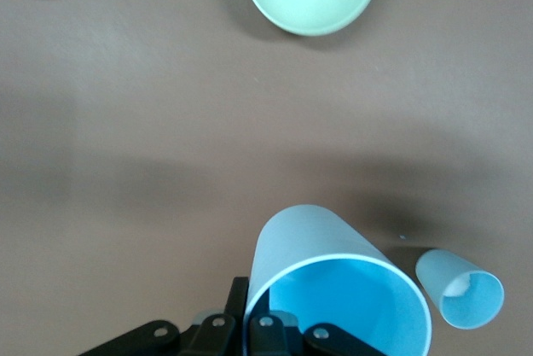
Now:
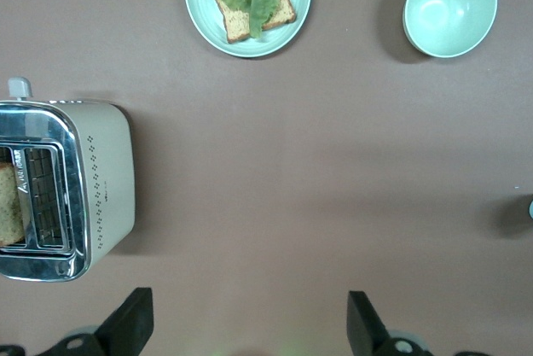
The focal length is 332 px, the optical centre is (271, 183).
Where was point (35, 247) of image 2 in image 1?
out of view
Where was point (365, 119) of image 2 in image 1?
[195, 115]
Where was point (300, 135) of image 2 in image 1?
[97, 125]
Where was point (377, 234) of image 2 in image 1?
[209, 279]
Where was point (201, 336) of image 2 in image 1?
out of view
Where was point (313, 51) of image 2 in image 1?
out of view
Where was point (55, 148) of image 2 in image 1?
out of view
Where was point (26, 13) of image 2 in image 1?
out of view
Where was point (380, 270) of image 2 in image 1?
hidden
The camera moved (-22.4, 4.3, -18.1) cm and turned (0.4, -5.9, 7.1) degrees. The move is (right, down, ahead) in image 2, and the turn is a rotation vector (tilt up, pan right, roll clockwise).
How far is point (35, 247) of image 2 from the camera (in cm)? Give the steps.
Same point in image 1: out of view, so can't triangulate
Estimated depth ≈ 46.0 cm
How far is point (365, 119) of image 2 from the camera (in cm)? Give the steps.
Same point in image 1: (195, 115)
Lens distortion: small
Corrected for the turn = (195, 115) rotated by (-0.4, 5.9, -7.1) degrees = (223, 126)
Disparity in x = 223 − 365 = -142 px
Pixels from centre = 223 − 271 = -48 px
Depth = (focal length × move right − pixels from centre × move ahead) / disparity = (332 × (-22.4) − (-48) × (-18.1)) / (-142) = (-7436.8 − 868.8) / (-142) = -8305.6 / (-142) = 58.5 cm
